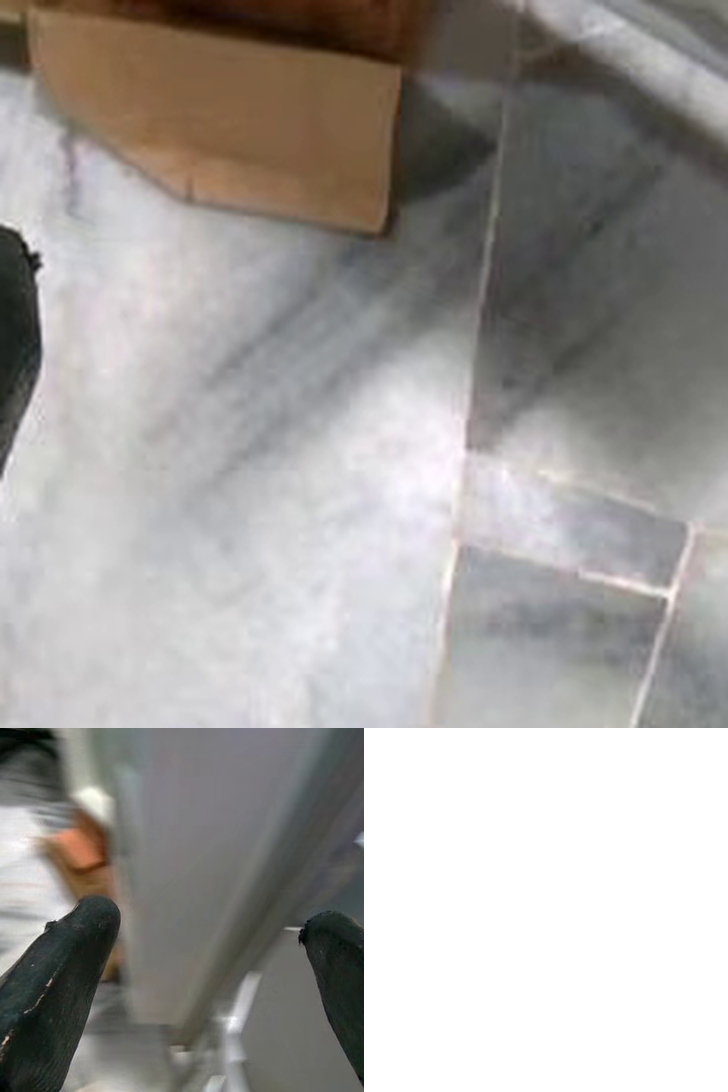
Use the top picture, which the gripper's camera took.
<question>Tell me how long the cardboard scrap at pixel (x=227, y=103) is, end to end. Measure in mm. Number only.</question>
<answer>240</answer>
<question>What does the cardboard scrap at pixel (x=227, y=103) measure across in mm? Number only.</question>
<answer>113</answer>
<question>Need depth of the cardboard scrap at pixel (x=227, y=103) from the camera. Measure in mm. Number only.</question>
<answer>790</answer>
